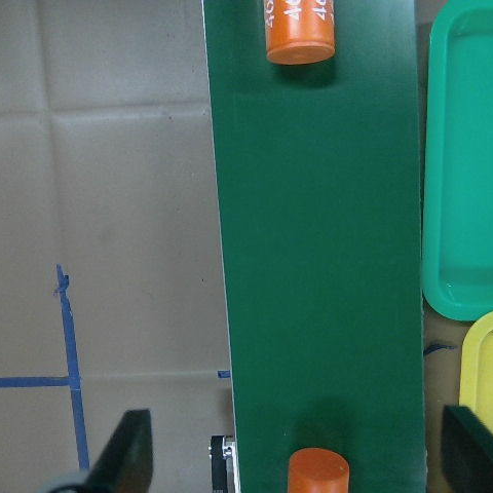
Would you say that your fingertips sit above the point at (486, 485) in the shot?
Yes.
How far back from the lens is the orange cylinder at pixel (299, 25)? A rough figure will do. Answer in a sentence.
The scene depth at the orange cylinder at pixel (299, 25) is 300 millimeters.
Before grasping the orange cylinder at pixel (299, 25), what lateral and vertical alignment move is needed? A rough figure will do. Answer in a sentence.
In the plane normal to the approach direction, the tool must move to align with the orange cylinder at pixel (299, 25) by 13 millimeters right and 185 millimeters up.
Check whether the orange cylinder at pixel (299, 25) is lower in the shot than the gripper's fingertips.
No.
